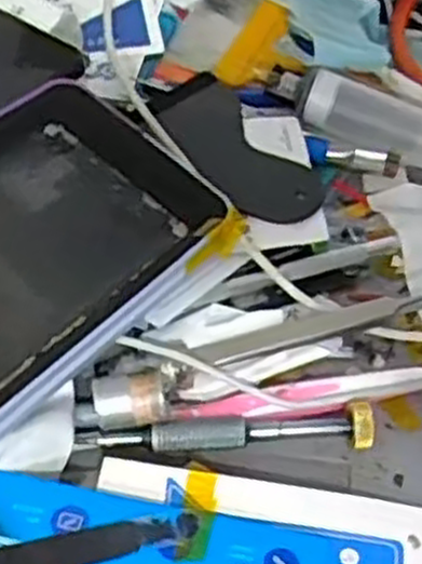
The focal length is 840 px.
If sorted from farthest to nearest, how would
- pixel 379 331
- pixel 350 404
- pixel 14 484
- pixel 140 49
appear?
pixel 140 49 → pixel 379 331 → pixel 350 404 → pixel 14 484

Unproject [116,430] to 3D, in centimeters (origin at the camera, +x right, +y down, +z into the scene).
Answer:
(-3.4, 5.3, 29.9)

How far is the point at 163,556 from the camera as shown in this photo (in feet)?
0.865

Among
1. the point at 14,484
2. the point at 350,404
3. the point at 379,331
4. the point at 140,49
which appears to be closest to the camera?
the point at 14,484

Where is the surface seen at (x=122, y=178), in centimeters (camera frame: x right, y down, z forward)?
(-3.5, -4.0, 35.2)

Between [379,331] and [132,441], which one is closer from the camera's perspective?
[132,441]

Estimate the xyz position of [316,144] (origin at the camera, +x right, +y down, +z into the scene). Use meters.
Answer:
(0.051, -0.064, 0.410)

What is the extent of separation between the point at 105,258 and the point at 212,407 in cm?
7.0

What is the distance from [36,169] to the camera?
0.348 meters

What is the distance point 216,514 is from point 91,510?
42mm

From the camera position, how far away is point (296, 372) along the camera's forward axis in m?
0.335

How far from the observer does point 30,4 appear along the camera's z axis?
420 mm

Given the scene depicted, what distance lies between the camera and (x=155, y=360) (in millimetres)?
315

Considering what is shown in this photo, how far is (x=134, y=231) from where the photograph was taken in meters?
0.339

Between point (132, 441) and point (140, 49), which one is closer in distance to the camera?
point (132, 441)

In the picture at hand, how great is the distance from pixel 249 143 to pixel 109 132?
7.4 centimetres

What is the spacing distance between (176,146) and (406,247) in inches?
4.33

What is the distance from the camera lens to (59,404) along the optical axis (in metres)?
0.309

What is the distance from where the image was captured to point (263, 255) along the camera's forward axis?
35.9 centimetres

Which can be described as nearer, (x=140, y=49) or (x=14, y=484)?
(x=14, y=484)

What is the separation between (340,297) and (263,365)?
0.057 metres

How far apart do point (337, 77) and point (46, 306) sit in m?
0.185

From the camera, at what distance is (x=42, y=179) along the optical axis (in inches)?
13.59
